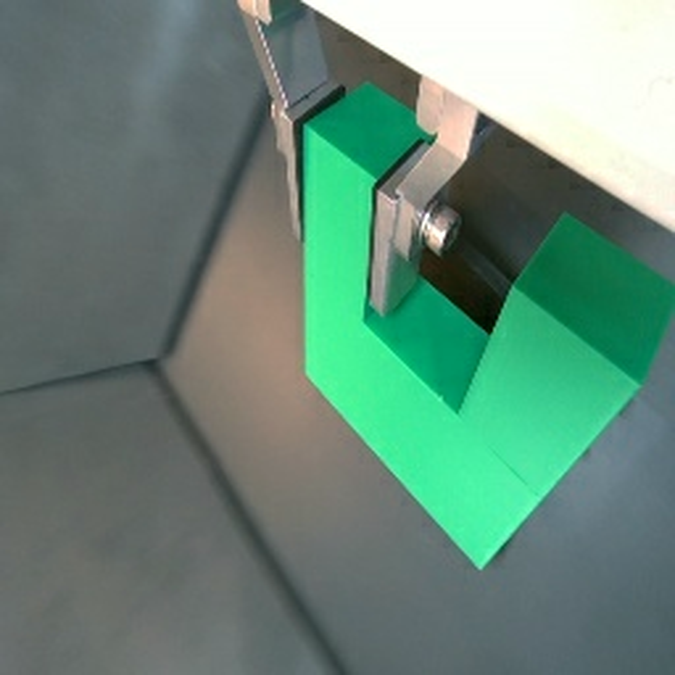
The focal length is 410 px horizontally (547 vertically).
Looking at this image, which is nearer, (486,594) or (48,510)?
(486,594)

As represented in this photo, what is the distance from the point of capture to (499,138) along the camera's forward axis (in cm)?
23.3

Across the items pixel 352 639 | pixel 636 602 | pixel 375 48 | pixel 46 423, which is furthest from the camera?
pixel 46 423

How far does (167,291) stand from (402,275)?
0.272 metres

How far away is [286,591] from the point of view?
1.033 ft

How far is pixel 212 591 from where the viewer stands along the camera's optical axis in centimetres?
31.2

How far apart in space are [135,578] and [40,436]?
13.4cm

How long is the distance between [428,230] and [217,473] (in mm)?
296

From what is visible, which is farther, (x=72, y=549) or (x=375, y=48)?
(x=72, y=549)

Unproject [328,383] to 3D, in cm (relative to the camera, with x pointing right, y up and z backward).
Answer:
(-0.1, -1.5, -18.2)

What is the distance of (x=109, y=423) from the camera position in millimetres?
363

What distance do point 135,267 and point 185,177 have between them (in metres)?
0.073

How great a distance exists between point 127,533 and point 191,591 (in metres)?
0.064

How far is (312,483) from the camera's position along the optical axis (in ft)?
1.002

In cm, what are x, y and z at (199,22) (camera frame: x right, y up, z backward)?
(-9.1, 16.5, -28.4)

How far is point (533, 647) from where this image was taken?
23.3 centimetres

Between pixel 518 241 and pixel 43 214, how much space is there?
34.4 cm

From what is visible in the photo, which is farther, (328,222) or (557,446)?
(328,222)

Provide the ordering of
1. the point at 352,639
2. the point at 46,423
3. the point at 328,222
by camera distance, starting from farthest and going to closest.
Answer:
the point at 46,423 > the point at 352,639 > the point at 328,222

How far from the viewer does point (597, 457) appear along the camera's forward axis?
215 mm

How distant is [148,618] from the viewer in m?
0.303

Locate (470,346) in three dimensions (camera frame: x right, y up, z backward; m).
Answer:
(0.047, -0.002, -0.138)

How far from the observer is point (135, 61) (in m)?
0.289
